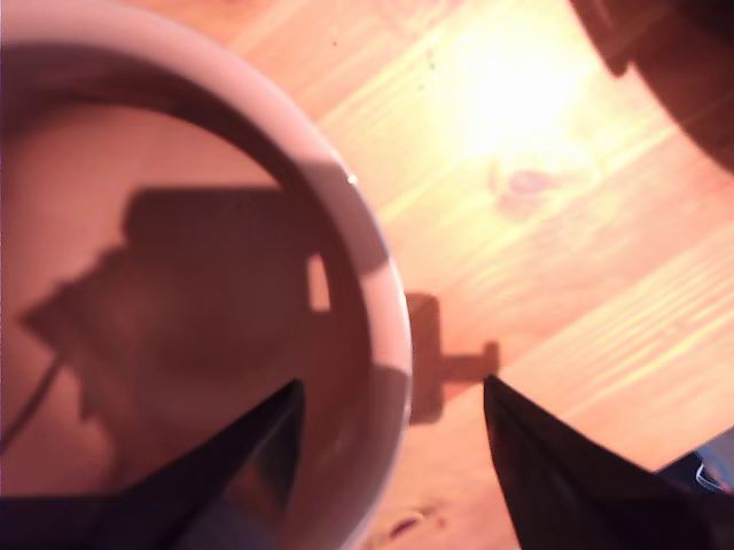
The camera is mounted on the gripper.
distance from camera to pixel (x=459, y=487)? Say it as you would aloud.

Twenty-four centimetres.

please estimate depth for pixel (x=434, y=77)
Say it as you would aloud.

Twenty centimetres.

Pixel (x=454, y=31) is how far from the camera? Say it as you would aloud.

Twenty centimetres.

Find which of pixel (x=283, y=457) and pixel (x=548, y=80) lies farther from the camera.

Pixel (x=548, y=80).

